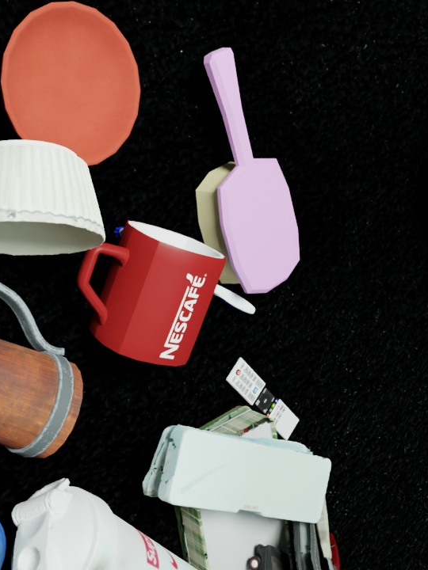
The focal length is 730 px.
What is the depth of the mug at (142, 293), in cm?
59.8
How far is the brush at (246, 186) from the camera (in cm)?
67.9
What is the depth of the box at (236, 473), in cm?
67.0
